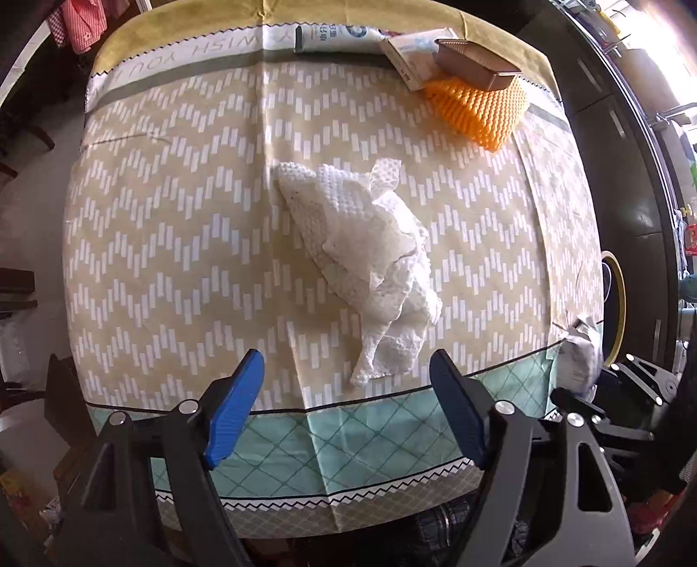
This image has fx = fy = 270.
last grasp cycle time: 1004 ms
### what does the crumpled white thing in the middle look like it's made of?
thin textured cloth or paper

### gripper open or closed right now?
open

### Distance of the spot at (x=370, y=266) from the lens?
approximately 5.5 in

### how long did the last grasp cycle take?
1004 ms

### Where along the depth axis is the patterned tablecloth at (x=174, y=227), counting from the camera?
approximately 5.9 in

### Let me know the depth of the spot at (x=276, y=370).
approximately 6.4 in

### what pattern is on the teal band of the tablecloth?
crisscross diamond lattice

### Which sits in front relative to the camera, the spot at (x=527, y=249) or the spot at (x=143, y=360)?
the spot at (x=143, y=360)

